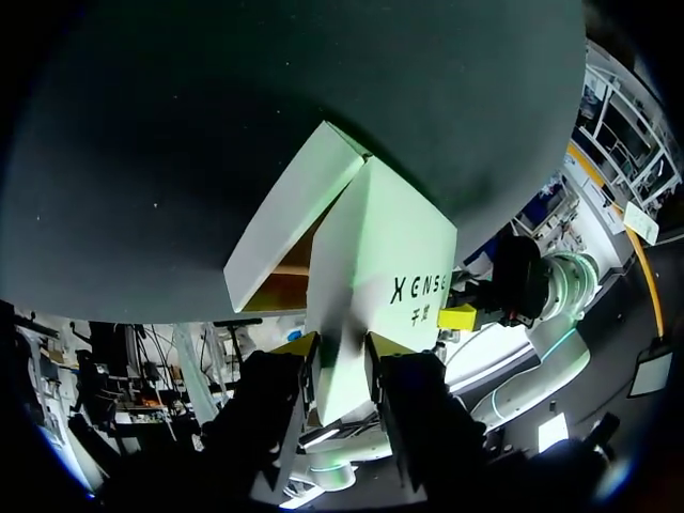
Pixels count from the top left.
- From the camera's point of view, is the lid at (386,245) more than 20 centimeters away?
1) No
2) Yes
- 1
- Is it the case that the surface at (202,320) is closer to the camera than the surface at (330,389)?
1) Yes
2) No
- 2
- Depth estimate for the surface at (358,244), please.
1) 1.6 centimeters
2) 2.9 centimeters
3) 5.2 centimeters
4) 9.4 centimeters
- 4
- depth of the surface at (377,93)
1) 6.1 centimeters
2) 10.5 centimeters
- 2
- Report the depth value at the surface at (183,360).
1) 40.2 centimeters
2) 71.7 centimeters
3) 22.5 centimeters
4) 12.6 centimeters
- 2
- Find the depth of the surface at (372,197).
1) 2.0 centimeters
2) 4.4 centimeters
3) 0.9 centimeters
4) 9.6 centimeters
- 4
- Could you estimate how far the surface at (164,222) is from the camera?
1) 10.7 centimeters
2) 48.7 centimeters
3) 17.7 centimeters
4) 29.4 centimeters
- 1
